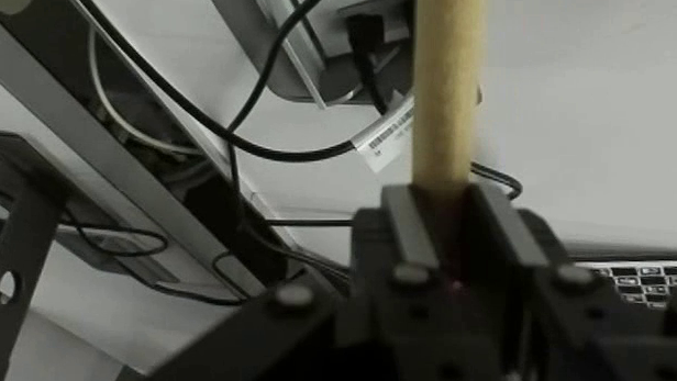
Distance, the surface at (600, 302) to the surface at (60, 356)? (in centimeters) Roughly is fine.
182

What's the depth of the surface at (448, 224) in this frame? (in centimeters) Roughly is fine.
17

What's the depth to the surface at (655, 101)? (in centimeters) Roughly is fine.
48

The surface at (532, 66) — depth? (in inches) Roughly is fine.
19

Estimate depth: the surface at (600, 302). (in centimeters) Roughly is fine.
13

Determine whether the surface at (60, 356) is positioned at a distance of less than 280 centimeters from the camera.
yes

